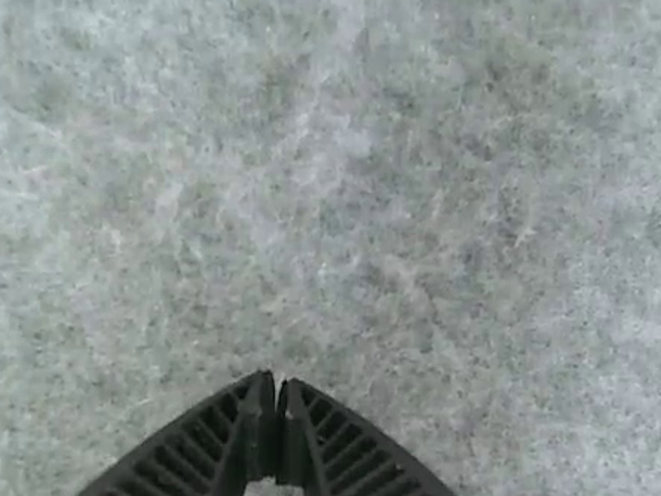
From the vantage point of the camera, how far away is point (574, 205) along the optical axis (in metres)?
0.151

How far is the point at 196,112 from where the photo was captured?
134mm

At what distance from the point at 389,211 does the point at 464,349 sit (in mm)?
33

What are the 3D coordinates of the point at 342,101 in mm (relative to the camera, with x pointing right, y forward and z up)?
(2, 141, 30)

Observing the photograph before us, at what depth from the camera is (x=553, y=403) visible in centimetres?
14.5

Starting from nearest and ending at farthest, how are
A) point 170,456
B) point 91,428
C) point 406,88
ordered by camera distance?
point 170,456 < point 91,428 < point 406,88

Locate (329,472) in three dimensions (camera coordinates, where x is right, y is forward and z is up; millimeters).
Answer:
(0, 101, -35)

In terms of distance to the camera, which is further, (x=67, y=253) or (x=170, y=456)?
(x=67, y=253)

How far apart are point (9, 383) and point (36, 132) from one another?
0.153 feet

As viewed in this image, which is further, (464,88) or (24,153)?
(464,88)

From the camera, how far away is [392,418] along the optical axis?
13.6 centimetres

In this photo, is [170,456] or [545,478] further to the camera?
[545,478]

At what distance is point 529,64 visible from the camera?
0.152m

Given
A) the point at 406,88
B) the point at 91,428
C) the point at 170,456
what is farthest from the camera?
the point at 406,88

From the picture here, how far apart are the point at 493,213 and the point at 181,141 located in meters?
0.067

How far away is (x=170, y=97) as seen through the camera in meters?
0.133

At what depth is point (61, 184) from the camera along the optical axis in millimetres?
127

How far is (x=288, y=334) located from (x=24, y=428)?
0.052m

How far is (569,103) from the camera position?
153mm

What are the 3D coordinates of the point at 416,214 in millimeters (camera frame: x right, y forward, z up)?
(18, 142, 7)

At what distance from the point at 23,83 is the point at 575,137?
0.115 meters

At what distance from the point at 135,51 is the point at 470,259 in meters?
0.080

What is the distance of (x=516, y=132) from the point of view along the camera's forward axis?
0.150 meters
